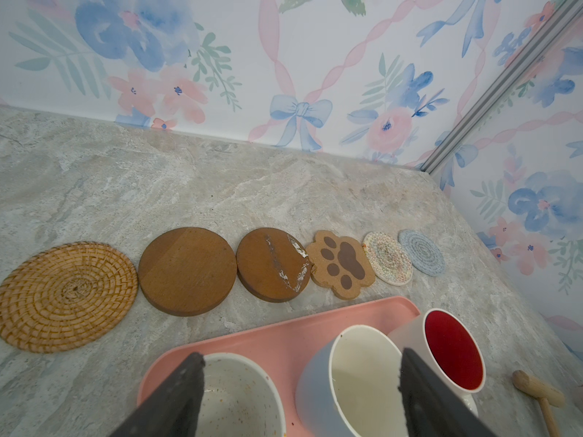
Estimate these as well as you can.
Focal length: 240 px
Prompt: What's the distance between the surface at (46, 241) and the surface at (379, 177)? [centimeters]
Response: 60.8 centimeters

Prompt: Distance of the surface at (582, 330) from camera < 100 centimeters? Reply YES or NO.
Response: YES

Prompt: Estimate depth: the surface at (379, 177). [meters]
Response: 0.616 meters

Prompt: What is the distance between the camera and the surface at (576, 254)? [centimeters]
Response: 51.2 centimeters

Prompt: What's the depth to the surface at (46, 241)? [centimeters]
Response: 26.7 centimeters

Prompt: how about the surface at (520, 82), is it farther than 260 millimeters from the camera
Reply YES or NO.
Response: YES

